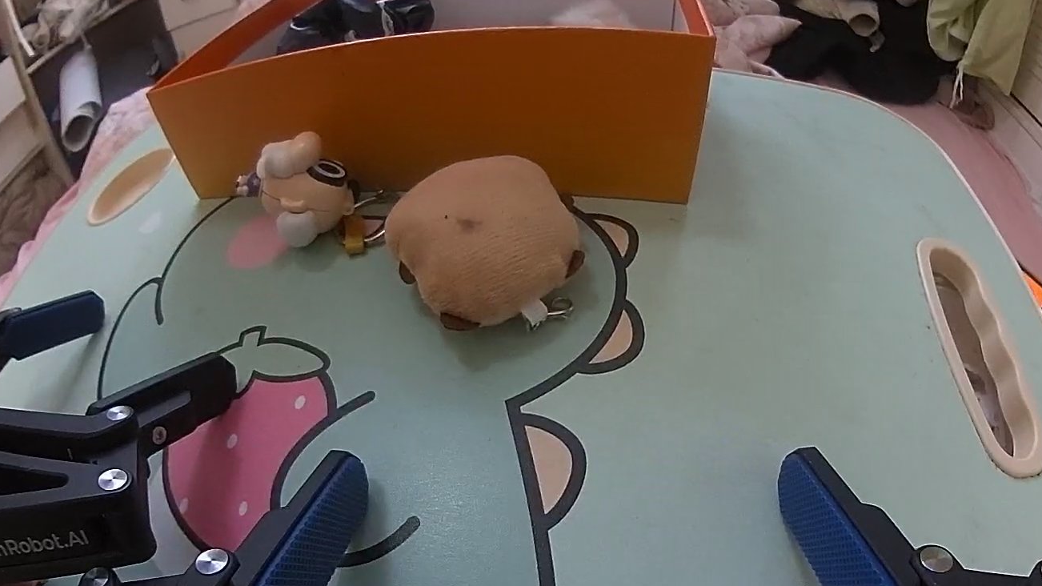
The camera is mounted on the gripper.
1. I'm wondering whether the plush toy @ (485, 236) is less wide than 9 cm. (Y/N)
Y.
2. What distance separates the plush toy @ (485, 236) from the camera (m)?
About 0.130 m.
